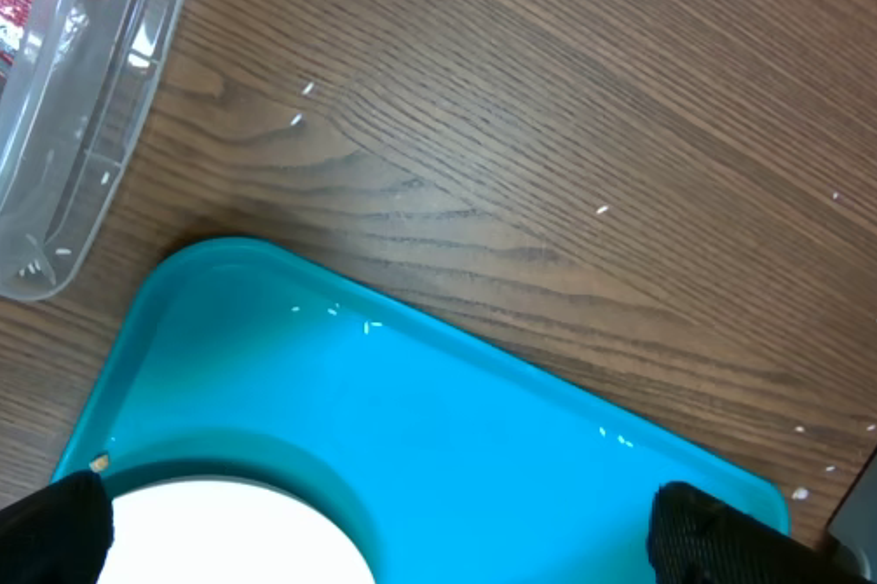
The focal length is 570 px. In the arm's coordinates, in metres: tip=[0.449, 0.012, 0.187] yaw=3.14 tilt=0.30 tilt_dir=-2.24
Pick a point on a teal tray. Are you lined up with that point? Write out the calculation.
Teal tray: pixel (288, 382)
Where the gripper would land: (308, 289)
Error right in the picture ≈ -0.011 m
Error up in the picture ≈ -0.048 m
Picture right, in the arm's axes = (cos(yaw), sin(yaw)) = (cos(3.14), sin(3.14)) = (-1.000, 0.002)
Picture up, in the arm's axes = (-sin(yaw), cos(yaw)) = (-0.002, -1.000)
Move = error right * picture right + error up * picture up = -0.011 * (-1.000, 0.002) + (-0.048) * (-0.002, -1.000) = (0.011, 0.048) m
Goal = tip + move = (0.449, 0.012) + (0.011, 0.048) = (0.460, 0.060) m
Length of the move = sqrt(0.011^2 + 0.048^2) = 0.049 m
Lined up (within 0.02 m)? 0.049 >= 0.02, so no
